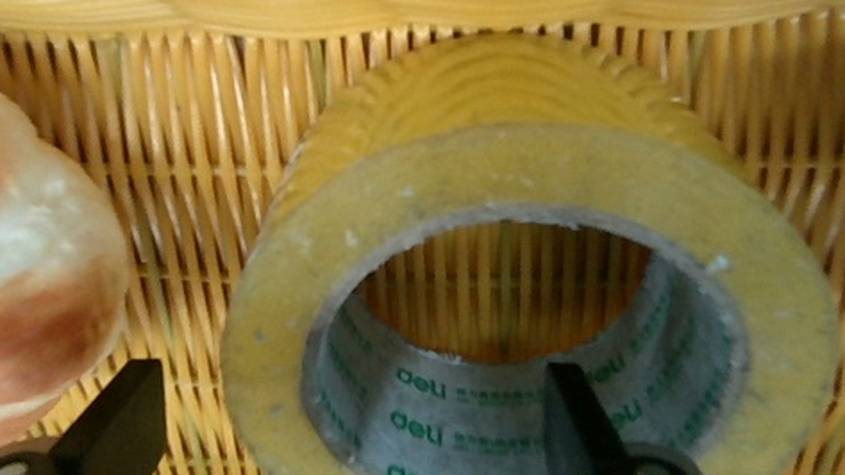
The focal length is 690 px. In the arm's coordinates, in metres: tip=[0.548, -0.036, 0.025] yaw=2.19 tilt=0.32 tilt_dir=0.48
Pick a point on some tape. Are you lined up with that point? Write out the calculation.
Tape: pixel (404, 445)
Spot straight below the gripper: (353, 406)
Error right in the picture: about 0.012 m
Error up in the picture: about -0.002 m
Picture right, in the arm's axes = (cos(yaw), sin(yaw)) = (cos(2.19), sin(2.19)) = (-0.580, 0.814)
Picture up, in the arm's axes = (-sin(yaw), cos(yaw)) = (-0.814, -0.580)
Move = error right * picture right + error up * picture up = 0.012 * (-0.580, 0.814) + (-0.002) * (-0.814, -0.580) = (-0.005, 0.011) m
Goal = tip + move = (0.548, -0.036) + (-0.005, 0.011) = (0.543, -0.025) m
Distance to move = sqrt((-0.005)^2 + 0.011^2) = 0.012 m
Lined up (within 0.02 m)? 0.012 < 0.02, so yes
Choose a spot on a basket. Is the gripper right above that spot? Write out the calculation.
Basket: pixel (170, 8)
Spot straight below the gripper: (353, 406)
Error right in the picture: about -0.031 m
Error up in the picture: about 0.094 m
Picture right, in the arm's axes = (cos(yaw), sin(yaw)) = (cos(2.19), sin(2.19)) = (-0.580, 0.814)
Picture up, in the arm's axes = (-sin(yaw), cos(yaw)) = (-0.814, -0.580)
Move = error right * picture right + error up * picture up = -0.031 * (-0.580, 0.814) + 0.094 * (-0.814, -0.580) = (-0.059, -0.080) m
Goal = tip + move = (0.548, -0.036) + (-0.059, -0.080) = (0.489, -0.116) m
Distance to move = sqrt((-0.059)^2 + (-0.080)^2) = 0.099 m
Lined up (within 0.02 m)? 0.099 >= 0.02, so no
